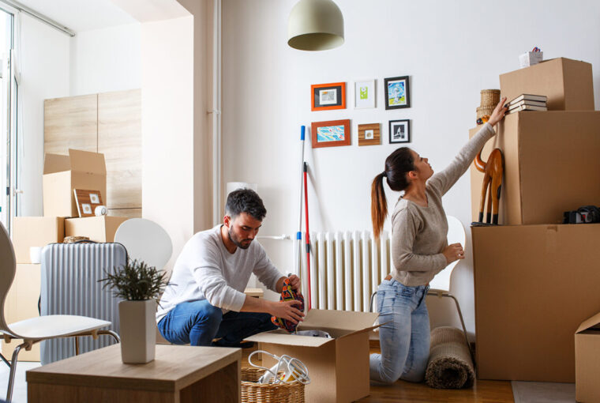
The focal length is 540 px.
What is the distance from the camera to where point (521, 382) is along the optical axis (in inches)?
105

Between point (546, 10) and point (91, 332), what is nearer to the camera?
point (91, 332)

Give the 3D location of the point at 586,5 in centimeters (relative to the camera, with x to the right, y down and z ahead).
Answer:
(183, -125, 344)

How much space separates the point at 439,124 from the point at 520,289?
138cm

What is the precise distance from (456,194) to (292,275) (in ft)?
5.27

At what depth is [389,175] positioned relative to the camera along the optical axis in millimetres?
2678

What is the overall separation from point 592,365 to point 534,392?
0.31m

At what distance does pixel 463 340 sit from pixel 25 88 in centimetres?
410

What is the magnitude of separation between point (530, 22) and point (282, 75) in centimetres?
176

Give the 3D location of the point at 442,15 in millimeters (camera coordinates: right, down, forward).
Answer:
(983, -1283, 3721)

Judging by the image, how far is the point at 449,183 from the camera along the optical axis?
284 centimetres

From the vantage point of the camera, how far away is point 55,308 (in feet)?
8.19

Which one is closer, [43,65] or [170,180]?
[170,180]

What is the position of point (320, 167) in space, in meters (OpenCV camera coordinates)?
(0.15, -0.25, 3.95)

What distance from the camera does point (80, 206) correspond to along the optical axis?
12.1ft

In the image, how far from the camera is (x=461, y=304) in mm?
3566

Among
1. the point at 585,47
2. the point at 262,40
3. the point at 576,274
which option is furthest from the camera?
the point at 262,40

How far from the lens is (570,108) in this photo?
2836 mm

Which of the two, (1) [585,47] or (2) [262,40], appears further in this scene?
(2) [262,40]

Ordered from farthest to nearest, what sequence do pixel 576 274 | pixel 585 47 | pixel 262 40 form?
pixel 262 40, pixel 585 47, pixel 576 274

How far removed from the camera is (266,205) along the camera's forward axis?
4062 millimetres

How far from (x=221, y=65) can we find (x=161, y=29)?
513 millimetres

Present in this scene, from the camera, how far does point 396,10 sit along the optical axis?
12.6 ft
